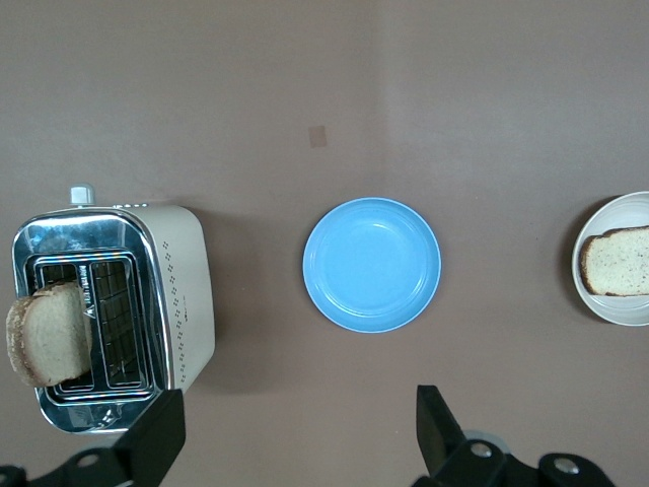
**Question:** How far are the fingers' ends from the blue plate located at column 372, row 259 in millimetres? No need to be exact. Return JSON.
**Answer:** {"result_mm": 428}

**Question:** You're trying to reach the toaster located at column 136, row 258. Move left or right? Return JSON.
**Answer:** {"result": "left"}

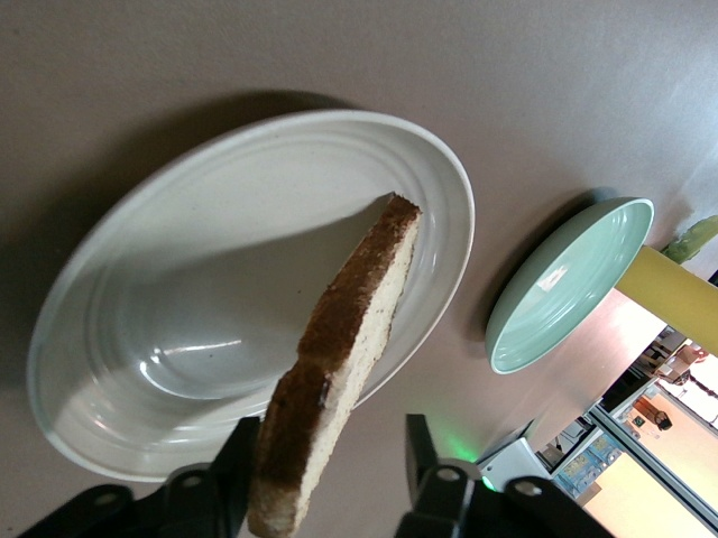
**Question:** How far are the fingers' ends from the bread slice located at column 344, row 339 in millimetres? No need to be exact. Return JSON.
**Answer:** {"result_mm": 47}

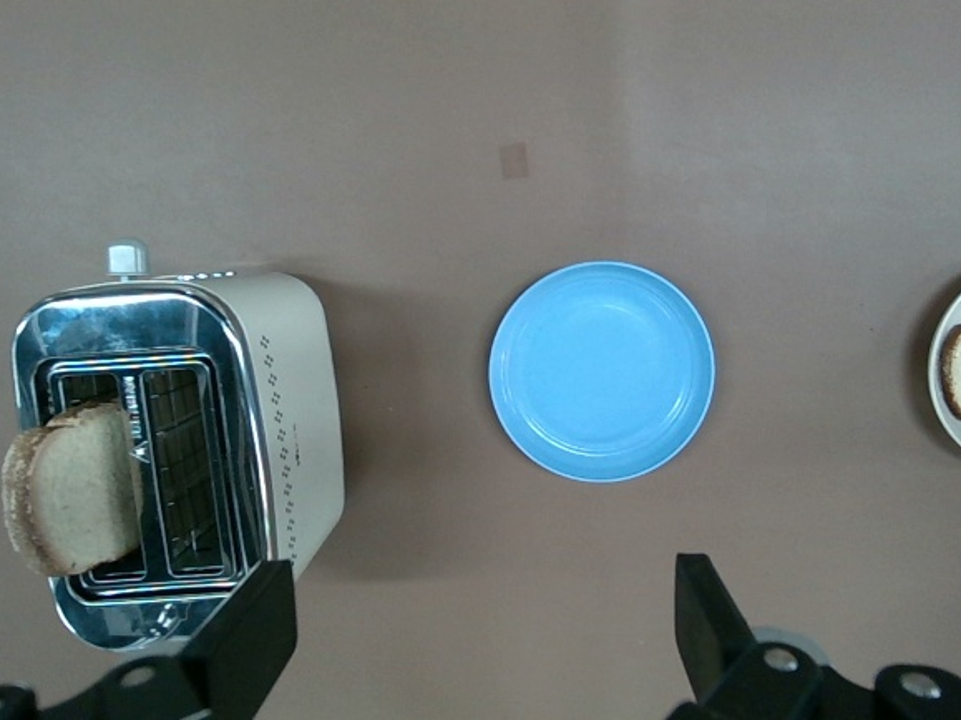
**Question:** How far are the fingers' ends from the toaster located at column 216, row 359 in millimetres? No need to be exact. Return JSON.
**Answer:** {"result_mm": 307}

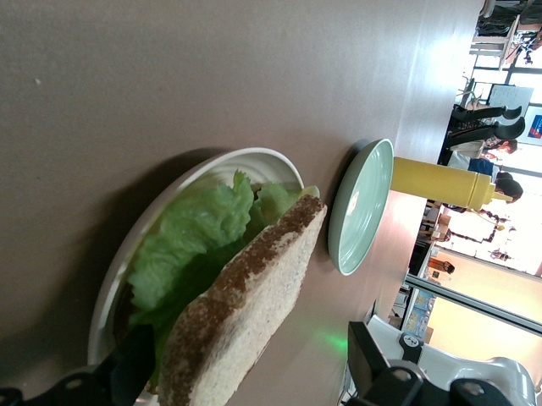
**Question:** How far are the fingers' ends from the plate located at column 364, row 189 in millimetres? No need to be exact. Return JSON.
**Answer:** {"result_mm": 382}

